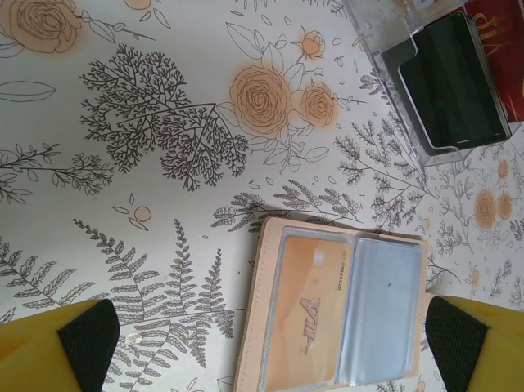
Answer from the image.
Question: Measure the floral tablecloth near (165, 98) to the tan wallet near (262, 271), straight line. Round it. Answer in a sentence.
Answer: Measured point to point, the floral tablecloth near (165, 98) and the tan wallet near (262, 271) are 10 centimetres apart.

Question: depth from camera for the tan wallet near (262, 271)
Round it. Answer in a sentence.
Answer: From where the picture was taken, the tan wallet near (262, 271) is about 17 centimetres away.

Question: For this image, determine the depth of the orange-yellow card near (307, 306). Round it. Answer in a sentence.
Answer: The picture puts the orange-yellow card near (307, 306) at a depth of 19 centimetres.

Question: Before I go further, how long is the dark card near (450, 86)? Round it. Answer in a sentence.
Answer: Measured along its longest side, the dark card near (450, 86) is about 9 centimetres.

